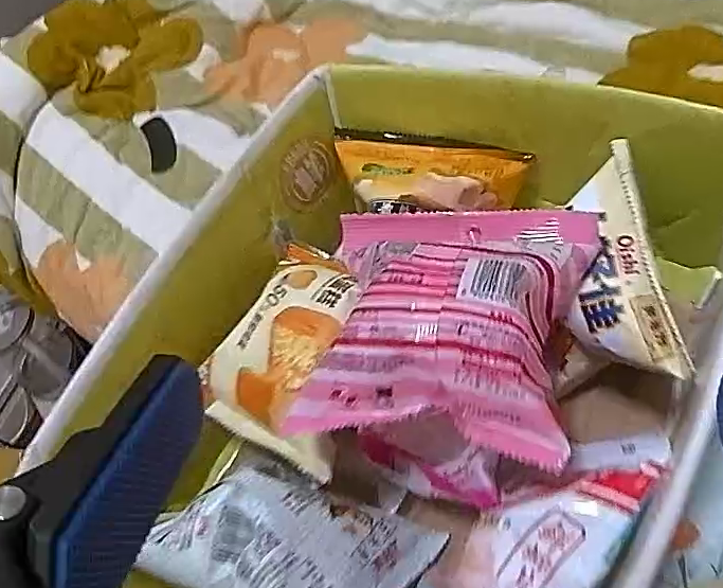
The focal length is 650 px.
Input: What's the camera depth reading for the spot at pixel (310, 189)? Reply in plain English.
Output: I'd estimate 14.6 inches.
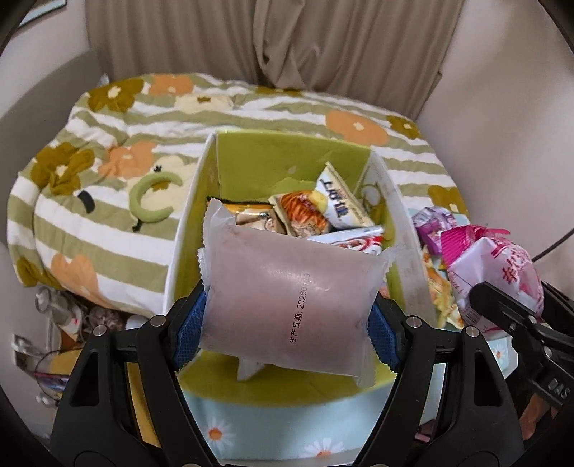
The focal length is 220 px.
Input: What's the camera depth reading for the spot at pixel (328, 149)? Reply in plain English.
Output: I'd estimate 12.6 inches.
